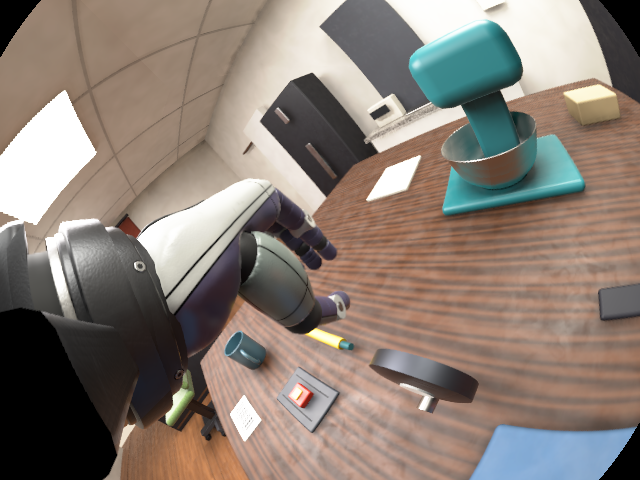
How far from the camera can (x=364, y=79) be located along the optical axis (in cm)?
184.6

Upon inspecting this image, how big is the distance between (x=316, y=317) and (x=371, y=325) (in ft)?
1.217

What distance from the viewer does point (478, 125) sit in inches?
16.08

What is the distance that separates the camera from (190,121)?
3007mm

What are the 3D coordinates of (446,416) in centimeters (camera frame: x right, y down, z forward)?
(17.2, 24.0, 19.9)

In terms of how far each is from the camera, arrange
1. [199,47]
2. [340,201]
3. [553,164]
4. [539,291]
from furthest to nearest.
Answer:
[199,47] > [340,201] > [553,164] > [539,291]

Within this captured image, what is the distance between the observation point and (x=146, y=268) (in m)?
0.043

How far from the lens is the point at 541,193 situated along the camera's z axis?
286 millimetres

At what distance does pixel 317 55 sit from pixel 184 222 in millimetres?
2682

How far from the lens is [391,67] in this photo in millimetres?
1502

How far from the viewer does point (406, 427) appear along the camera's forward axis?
0.223 m

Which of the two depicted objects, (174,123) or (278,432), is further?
(174,123)

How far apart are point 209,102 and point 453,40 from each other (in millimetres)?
3980

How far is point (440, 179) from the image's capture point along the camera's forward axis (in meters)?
0.641

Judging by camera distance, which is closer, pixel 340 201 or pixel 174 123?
pixel 340 201

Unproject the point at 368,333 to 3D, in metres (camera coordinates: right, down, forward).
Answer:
(0.099, 0.191, 0.419)

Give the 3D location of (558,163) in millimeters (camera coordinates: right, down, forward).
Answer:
(536, -172, 267)

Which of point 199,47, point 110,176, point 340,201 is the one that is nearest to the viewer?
point 340,201

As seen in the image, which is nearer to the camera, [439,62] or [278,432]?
[439,62]

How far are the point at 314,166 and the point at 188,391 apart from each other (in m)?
2.674

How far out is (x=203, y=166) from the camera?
4.287 m

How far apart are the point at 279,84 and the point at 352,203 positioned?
240.5 centimetres

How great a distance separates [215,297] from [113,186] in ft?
12.930
